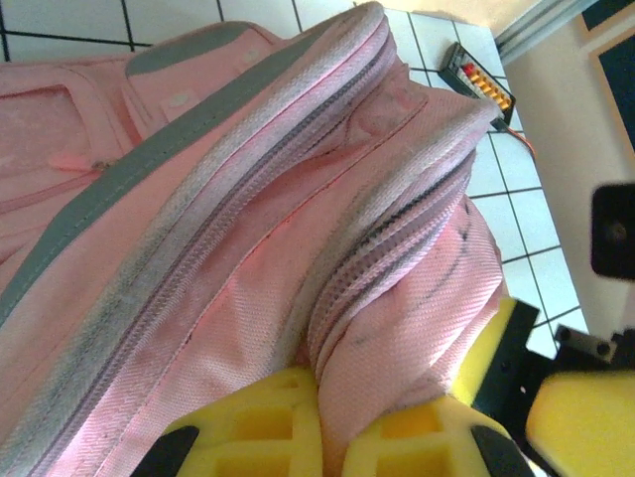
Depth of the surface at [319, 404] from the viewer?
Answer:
Around 70 mm.
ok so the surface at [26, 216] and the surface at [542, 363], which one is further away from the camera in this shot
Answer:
The surface at [26, 216], by depth.
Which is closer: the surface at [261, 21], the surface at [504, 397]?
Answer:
Pretty sure it's the surface at [504, 397].
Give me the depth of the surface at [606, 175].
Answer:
Roughly 624 mm from the viewpoint.
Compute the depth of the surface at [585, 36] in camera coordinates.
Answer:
624 mm or so.
